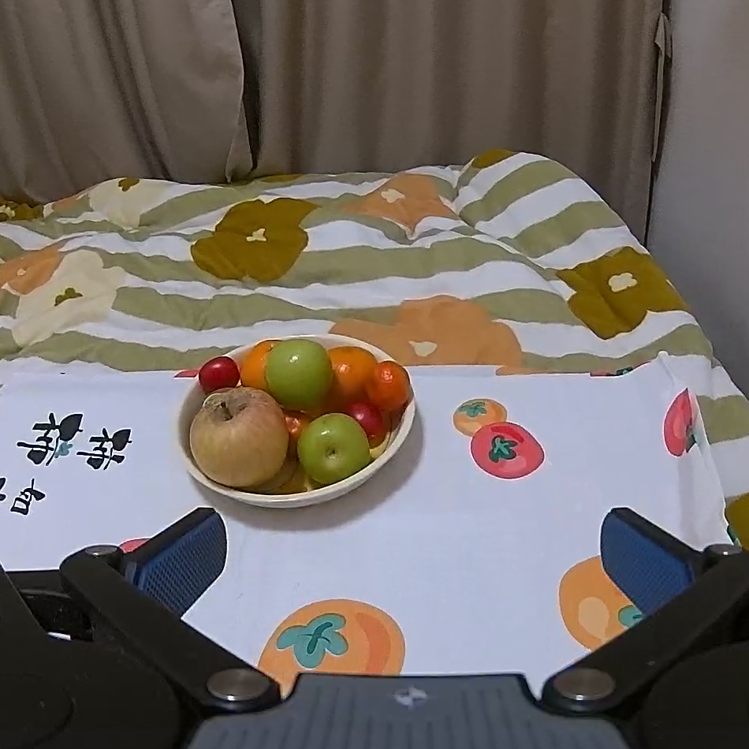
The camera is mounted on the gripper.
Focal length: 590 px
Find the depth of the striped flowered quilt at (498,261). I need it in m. Somewhere near 0.977 m.
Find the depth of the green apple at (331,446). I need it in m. Somewhere near 0.412 m.
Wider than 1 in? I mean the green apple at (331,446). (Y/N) Y
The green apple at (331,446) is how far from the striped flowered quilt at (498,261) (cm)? The distance is about 64.9 cm.
